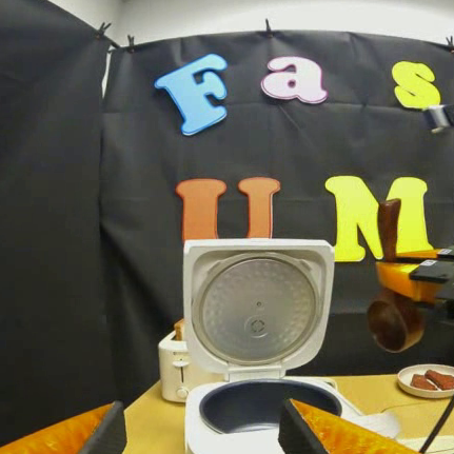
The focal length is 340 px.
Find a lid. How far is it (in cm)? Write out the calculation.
Pixel: (256, 278)
Edge pixels: (184, 308), (328, 308)
Size in the image = 328 - 184 = 144 px
Physical size ≈ 21.6 cm
Depth = focal length × physical size / size in the image = 340 × 21.6 / 144 = 51.0 cm
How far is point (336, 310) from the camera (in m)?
0.946
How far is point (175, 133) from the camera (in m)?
1.054
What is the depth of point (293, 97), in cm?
97.7
